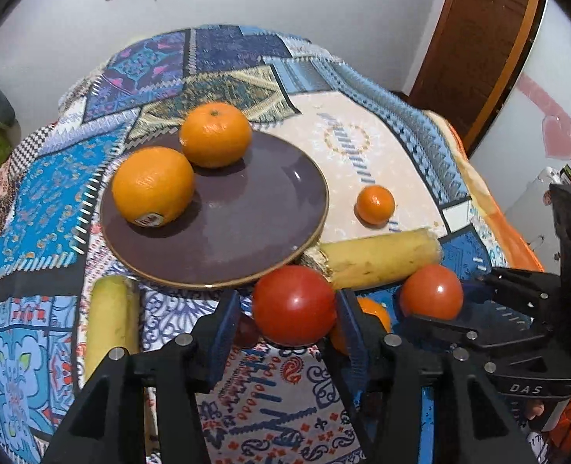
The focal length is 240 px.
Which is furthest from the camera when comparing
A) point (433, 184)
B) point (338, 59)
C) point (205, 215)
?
point (338, 59)

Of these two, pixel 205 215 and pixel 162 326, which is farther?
pixel 205 215

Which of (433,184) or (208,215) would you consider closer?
(208,215)

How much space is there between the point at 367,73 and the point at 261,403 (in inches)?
81.89

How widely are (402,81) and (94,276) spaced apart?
244.8cm

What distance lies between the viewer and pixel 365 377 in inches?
2.51

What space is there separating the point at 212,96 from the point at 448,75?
2011 mm

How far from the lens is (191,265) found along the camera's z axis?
0.477ft

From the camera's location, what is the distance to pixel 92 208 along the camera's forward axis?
16.9 cm

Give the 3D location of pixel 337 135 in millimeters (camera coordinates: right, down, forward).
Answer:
(60, -113, 261)

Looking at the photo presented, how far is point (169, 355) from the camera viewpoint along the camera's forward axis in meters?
0.065

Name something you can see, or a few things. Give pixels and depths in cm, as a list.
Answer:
- dark small fruit [246, 332]: 13.0 cm
- shorter yellow fruit [111, 320]: 9.8 cm
- red tomato [294, 305]: 11.2 cm
- lone mandarin [375, 205]: 18.8 cm

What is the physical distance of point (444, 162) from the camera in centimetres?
24.9

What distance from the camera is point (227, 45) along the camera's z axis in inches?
15.33

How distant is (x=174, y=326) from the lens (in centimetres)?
12.6

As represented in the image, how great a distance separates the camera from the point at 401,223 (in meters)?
0.207

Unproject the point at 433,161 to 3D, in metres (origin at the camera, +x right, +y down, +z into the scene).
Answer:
(0.183, -0.088, 0.246)

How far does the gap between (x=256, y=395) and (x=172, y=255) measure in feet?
0.342
